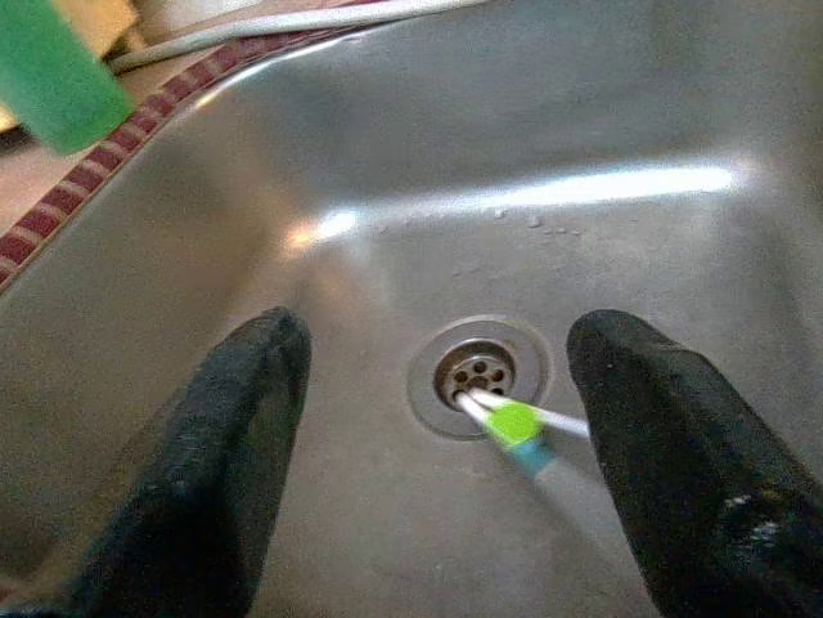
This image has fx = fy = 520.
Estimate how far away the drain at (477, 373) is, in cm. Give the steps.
Real size ≈ 8.6 cm
Edge pixels: (415, 411), (538, 338)
Size in the image = √((538 - 415)² + (411 - 338)²) = 143 px
Depth = focal length × real size / size in the image = 520 × 8.6 / 143 = 31.3 cm
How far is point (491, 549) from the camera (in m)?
0.249
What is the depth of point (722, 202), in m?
0.303
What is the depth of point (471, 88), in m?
0.319
